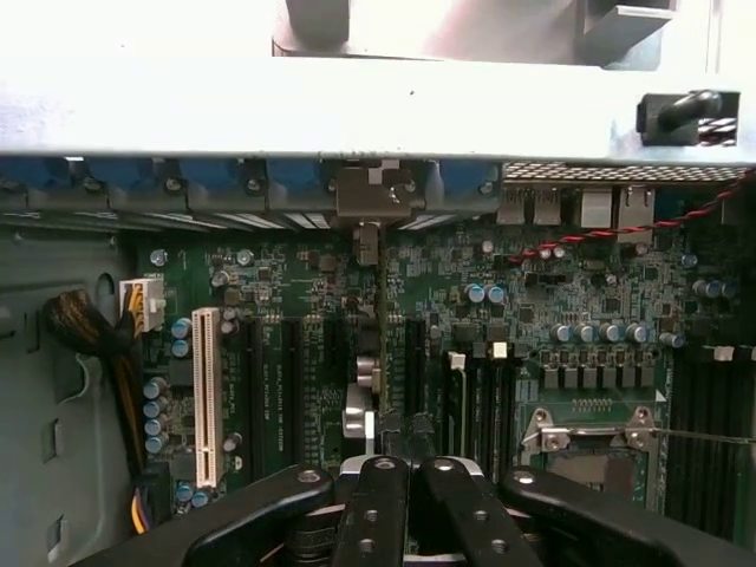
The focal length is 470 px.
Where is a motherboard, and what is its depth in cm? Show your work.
Pixel: (545, 359)
Edge pixels: (143, 350), (737, 377)
Size in the image = √((737 - 143)² + (377 - 350)²) = 595 px
Actual size ≈ 31.1 cm
Depth = focal length × actual size / size in the image = 470 × 31.1 / 595 = 24.6 cm
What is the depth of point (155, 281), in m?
0.218
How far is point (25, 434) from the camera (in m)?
0.159
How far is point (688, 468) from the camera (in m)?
0.250
